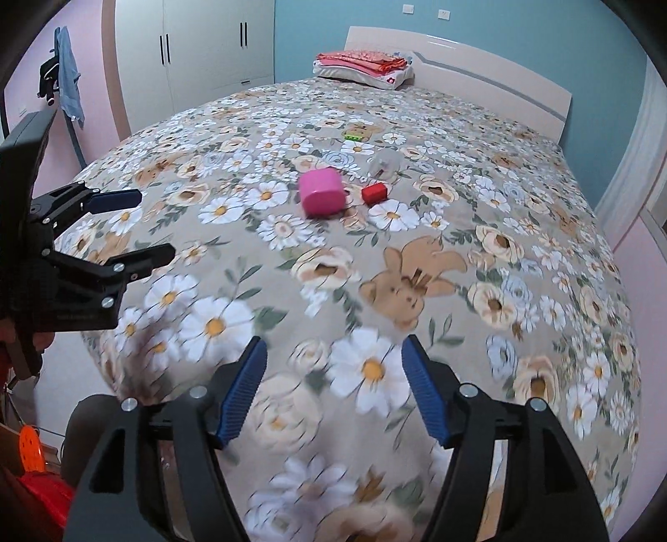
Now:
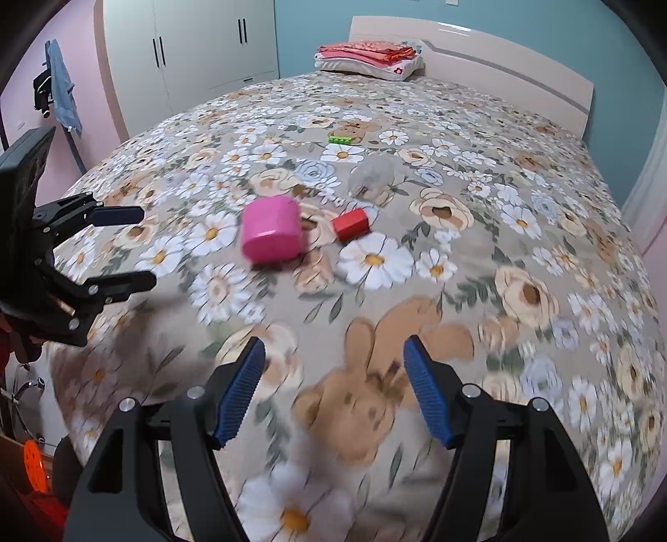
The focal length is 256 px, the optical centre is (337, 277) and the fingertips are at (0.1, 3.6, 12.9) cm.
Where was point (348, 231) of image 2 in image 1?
[373, 197]
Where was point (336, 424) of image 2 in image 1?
[388, 302]
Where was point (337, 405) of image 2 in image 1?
[386, 292]
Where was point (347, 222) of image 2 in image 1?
[372, 190]
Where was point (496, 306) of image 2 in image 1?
[478, 246]
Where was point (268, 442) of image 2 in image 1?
[345, 314]
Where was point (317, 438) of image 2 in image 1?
[378, 310]
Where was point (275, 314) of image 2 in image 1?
[333, 242]
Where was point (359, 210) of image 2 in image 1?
[380, 184]
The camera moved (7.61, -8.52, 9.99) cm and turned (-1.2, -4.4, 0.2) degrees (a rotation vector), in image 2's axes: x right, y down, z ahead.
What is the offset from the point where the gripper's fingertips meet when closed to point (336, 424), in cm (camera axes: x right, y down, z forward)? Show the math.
Same point in image 1: (388, 302)
Lens distortion: too large to triangulate
Estimated depth ≈ 16.3 cm
Right of the camera ≈ 0.0 cm
Down from the camera ≈ 10.7 cm
Offset = (right, down, depth) − fingertips = (0.0, 10.7, 16.3) − (0.1, 3.6, 12.9) = (-0.1, 7.1, 3.4) cm
Between the fingers? no
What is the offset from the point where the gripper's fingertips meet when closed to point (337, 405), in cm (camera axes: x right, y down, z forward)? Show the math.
Same point in image 1: (386, 292)
Lens distortion: too large to triangulate
Estimated depth ≈ 17.3 cm
Right of the camera ≈ 0.0 cm
Down from the camera ≈ 9.6 cm
Offset = (right, down, depth) − fingertips = (0.0, 9.6, 17.3) − (0.1, 3.6, 12.9) = (-0.1, 6.0, 4.4) cm
Between the fingers? no
